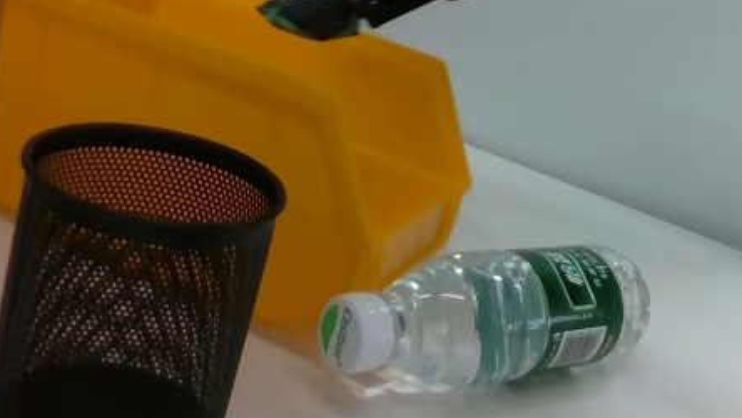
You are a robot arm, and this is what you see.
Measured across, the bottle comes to 6 cm.
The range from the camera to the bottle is 44 cm.
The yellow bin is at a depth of 45 cm.
